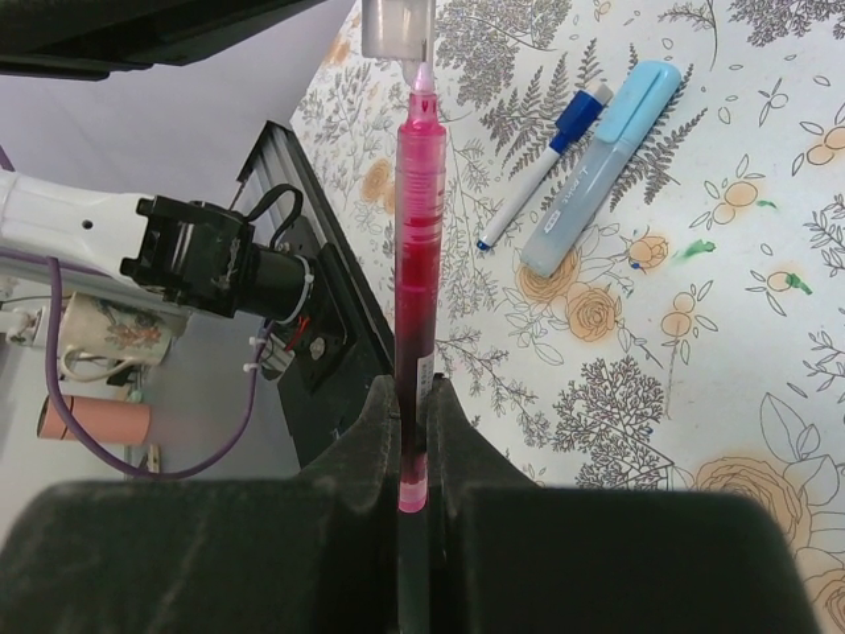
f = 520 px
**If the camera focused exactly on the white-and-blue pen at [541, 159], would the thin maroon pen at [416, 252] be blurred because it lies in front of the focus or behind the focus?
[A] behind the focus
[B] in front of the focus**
[B] in front of the focus

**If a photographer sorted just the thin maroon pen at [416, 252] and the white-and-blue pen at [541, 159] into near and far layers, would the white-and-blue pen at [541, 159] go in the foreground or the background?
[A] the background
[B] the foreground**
[A] the background

